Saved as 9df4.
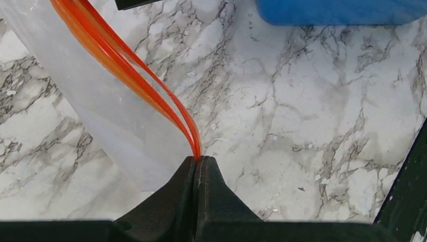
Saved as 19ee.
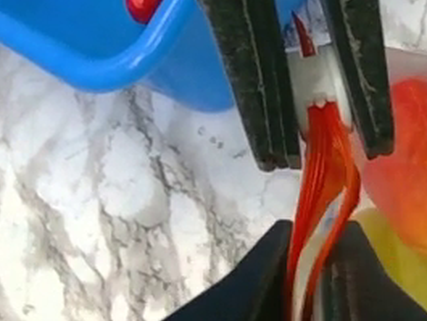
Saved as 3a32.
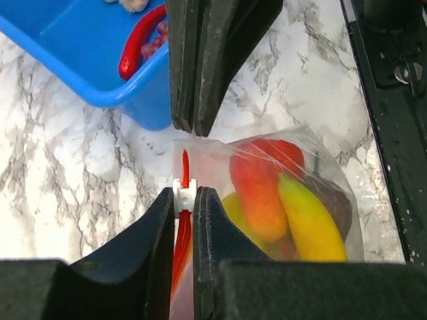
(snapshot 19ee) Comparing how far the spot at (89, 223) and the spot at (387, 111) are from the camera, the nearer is the spot at (387, 111).
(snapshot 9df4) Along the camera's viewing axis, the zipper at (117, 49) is one hundred forty-one millimetres out.
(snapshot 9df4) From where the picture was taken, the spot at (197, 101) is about three hundred eighty-two millimetres away.
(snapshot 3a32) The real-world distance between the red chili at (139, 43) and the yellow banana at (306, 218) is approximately three hundred seventy-one millimetres.
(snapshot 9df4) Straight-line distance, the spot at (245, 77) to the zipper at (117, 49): two hundred seventy-seven millimetres.
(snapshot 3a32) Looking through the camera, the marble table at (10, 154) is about five hundred twenty-five millimetres away.
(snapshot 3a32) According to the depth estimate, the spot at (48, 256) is four hundred forty millimetres from the camera.
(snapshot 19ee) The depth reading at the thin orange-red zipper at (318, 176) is one hundred fifteen millimetres.
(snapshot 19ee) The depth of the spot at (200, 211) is four hundred fifty-two millimetres.
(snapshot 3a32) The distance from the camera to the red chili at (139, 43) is five hundred twenty millimetres.
